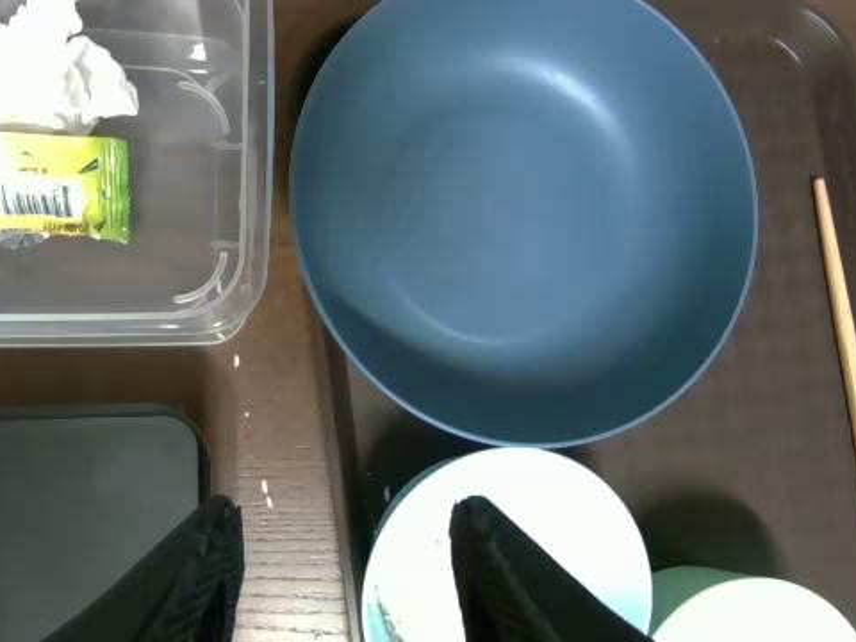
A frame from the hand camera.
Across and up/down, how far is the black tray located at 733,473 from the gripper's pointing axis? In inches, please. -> right by 7.9 inches / down by 5.0 inches
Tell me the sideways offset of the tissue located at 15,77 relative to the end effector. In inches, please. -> left by 5.0 inches
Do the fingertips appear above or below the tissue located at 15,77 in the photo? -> below
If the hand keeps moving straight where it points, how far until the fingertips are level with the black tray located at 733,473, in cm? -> about 16.1 centimetres
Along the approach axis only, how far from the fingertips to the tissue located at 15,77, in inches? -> about 6.7 inches
